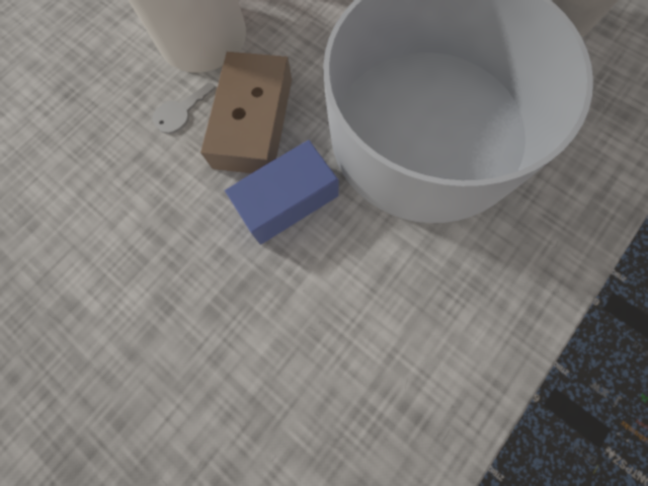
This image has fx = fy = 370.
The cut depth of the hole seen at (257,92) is 0.5cm.
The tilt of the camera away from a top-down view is 16°.
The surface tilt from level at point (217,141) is 0°.
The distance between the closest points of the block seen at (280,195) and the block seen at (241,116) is 0.5cm.
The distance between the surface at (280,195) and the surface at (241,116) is 7.5cm.
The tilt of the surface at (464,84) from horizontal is 0°.
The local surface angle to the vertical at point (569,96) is 2°.
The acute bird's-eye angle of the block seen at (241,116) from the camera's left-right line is 82°.
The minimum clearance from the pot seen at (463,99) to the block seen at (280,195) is 1.1cm.
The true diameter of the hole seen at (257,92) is 0.9cm.
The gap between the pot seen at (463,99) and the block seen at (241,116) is 3.5cm.
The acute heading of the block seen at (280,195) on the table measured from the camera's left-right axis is 33°.
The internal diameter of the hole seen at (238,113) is 1.0cm.
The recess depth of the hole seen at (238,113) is 0.7cm.
